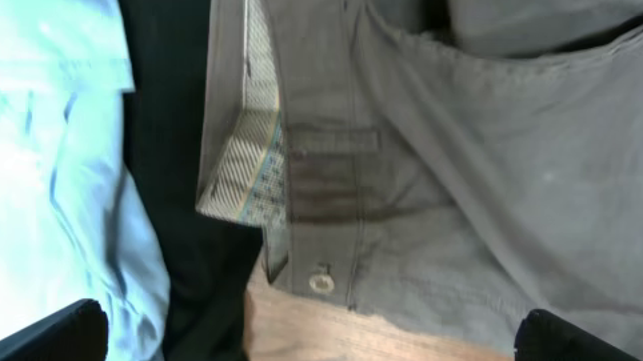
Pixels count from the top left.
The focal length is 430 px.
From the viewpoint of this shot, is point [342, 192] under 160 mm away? No
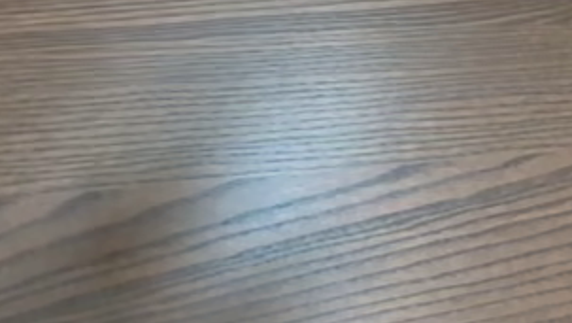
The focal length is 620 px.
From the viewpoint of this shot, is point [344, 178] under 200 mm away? No
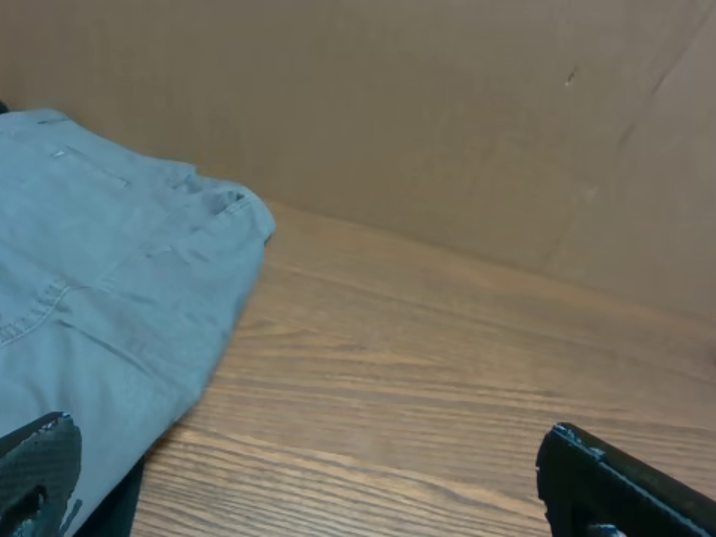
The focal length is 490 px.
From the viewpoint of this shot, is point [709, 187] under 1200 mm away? Yes
